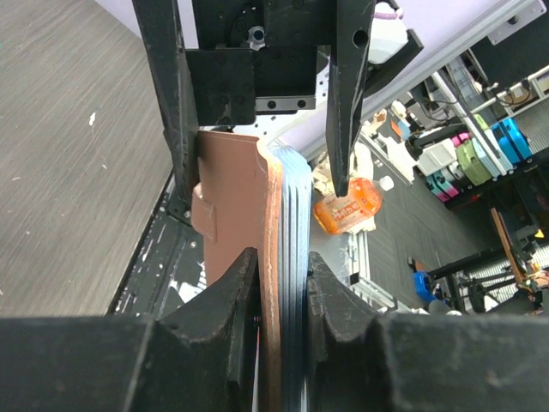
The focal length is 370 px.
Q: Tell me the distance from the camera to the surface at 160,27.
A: About 182 mm
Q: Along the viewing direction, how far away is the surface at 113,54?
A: About 715 mm
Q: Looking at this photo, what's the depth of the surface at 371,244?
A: About 2848 mm
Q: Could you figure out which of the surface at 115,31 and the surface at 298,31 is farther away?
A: The surface at 115,31
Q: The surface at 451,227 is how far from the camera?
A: About 4599 mm
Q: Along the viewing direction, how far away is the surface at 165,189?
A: About 650 mm
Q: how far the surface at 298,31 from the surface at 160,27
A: About 74 mm
